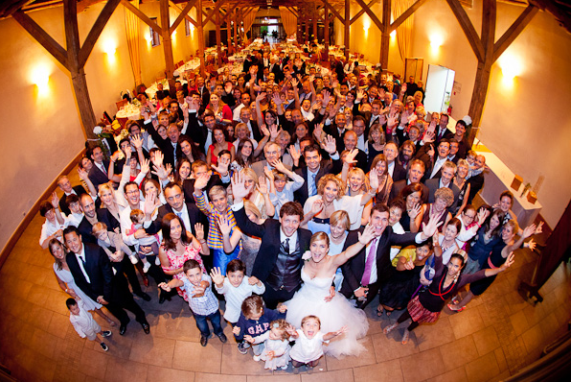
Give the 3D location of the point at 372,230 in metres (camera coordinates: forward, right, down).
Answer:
(2.65, 0.71, 0.33)

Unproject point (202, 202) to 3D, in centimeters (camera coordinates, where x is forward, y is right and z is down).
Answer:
(325, -86, 11)

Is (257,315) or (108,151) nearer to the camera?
(257,315)

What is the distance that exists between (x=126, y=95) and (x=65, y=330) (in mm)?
6706

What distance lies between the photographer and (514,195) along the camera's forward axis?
4.74 metres

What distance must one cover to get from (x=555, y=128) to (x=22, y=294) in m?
8.12

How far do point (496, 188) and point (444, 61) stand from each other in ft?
20.9

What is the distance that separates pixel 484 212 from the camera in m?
3.22

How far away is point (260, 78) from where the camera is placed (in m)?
10.3

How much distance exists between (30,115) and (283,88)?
476 centimetres

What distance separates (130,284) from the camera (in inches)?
146

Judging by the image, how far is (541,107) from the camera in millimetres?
5647

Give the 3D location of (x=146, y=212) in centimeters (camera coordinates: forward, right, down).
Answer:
(311, -138, 21)

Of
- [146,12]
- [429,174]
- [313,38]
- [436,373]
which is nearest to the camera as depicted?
[436,373]

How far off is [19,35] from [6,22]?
395 mm

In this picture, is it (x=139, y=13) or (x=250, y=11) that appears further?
(x=250, y=11)

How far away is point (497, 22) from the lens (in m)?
7.08

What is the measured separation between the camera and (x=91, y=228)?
3.26 m

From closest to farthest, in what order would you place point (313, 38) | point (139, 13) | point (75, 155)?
point (75, 155) < point (139, 13) < point (313, 38)

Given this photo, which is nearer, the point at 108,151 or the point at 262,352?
the point at 262,352

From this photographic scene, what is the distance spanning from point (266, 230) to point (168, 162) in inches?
99.0

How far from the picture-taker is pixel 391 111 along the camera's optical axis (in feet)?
15.9

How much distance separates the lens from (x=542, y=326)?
3.57m
